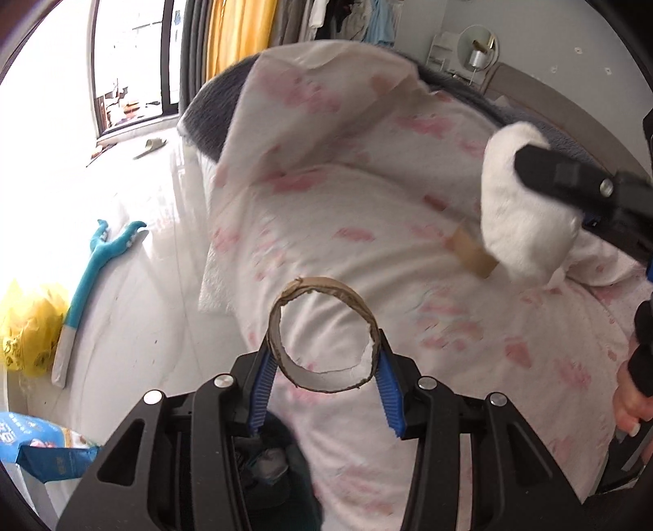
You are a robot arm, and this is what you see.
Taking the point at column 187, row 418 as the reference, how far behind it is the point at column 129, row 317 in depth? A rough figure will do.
About 47 cm
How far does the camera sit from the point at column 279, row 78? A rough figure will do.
About 18 cm
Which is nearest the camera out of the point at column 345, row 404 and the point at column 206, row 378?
The point at column 345, row 404
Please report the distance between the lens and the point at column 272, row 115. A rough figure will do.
About 19 cm
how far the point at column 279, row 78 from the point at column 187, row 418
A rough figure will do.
About 25 cm
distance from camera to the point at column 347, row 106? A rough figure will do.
About 21 cm
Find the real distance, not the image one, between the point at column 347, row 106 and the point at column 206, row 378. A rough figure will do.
About 58 cm
